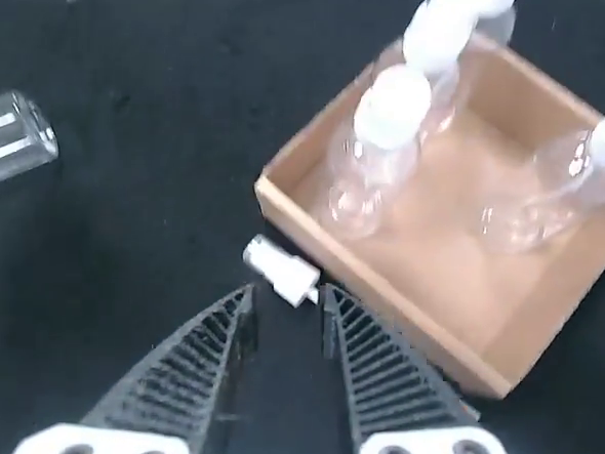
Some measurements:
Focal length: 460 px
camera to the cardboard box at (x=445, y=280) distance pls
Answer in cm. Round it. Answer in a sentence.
The camera's distance to the cardboard box at (x=445, y=280) comes out to 27 cm.
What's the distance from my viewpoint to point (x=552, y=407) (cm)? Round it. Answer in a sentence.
As far as I can tell, point (x=552, y=407) is 25 cm from the camera.
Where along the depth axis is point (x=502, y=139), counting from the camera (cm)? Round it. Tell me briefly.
The distance between the lens and point (x=502, y=139) is 29 cm.
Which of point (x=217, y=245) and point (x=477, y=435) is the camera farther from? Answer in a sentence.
Ranking point (x=217, y=245) and point (x=477, y=435) by depth, the farther comes out as point (x=217, y=245).
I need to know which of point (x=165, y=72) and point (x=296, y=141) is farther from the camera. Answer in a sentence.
Of point (x=165, y=72) and point (x=296, y=141), the one with the larger depth is point (x=165, y=72).
